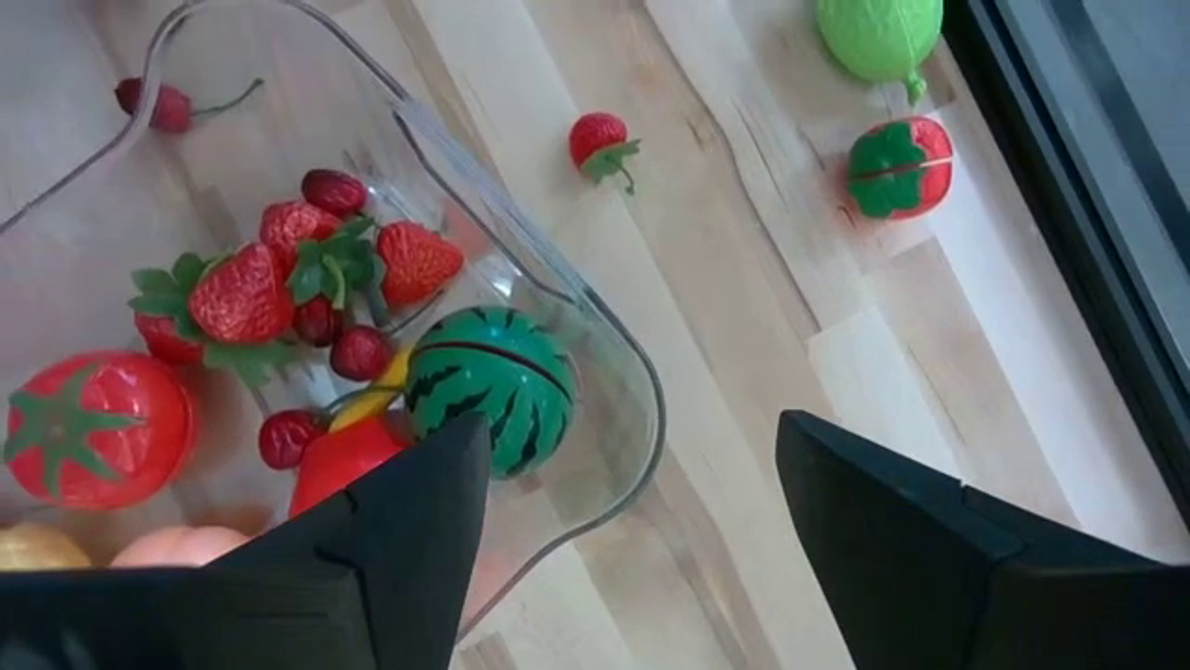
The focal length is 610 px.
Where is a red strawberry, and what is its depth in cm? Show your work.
Pixel: (423, 259)
Opposite edges: (416, 223), (426, 299)
Apparent size = √((426 - 416)² + (299 - 223)²) = 77 px
True size ≈ 2.9 cm
Distance = focal length · true size / apparent size = 610 · 2.9 / 77 = 23.0 cm
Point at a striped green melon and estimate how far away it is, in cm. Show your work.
Pixel: (489, 365)
Opposite edges: (415, 348), (567, 423)
Apparent size = √((567 - 415)² + (423 - 348)²) = 169 px
True size ≈ 5.9 cm
Distance = focal length · true size / apparent size = 610 · 5.9 / 169 = 21.3 cm
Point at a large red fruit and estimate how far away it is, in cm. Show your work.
Pixel: (101, 412)
Opposite edges: (100, 352), (100, 509)
Apparent size = 509 - 352 = 157 px
True size ≈ 5.1 cm
Distance = focal length · true size / apparent size = 610 · 5.1 / 157 = 19.8 cm
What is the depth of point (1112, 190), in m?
0.287
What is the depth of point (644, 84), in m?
0.276
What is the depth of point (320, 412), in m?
0.244
